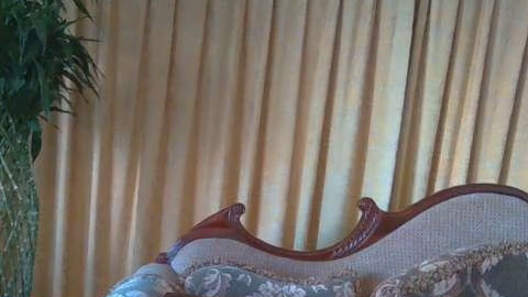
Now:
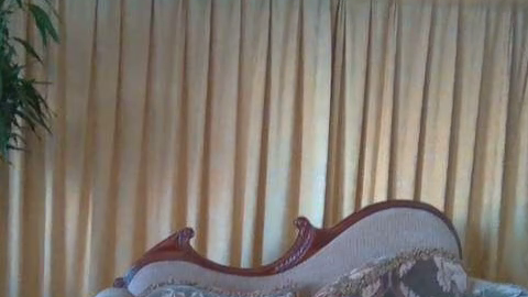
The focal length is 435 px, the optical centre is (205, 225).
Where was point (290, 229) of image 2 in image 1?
[352, 211]
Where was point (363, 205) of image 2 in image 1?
[437, 187]
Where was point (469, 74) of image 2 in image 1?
out of view
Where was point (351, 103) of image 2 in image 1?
[432, 71]
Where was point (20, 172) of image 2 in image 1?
[67, 136]
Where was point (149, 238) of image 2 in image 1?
[197, 212]
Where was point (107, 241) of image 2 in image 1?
[153, 213]
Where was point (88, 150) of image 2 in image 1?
[138, 116]
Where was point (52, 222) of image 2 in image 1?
[98, 191]
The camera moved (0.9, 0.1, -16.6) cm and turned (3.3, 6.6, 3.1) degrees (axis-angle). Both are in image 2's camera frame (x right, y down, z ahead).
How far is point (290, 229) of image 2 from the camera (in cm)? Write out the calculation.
In image 1: (352, 211)
Lens distortion: small
Without the rotation = (352, 211) rotated by (-3.3, -6.6, -3.1) degrees = (298, 230)
Parallax in x = 298 − 290 = 8 px, too small to triangulate
Depth by eye ≈ 262.8 cm
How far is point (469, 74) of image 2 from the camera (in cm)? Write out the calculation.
In image 1: out of view, so can't triangulate
Depth by eye ≈ 265.7 cm
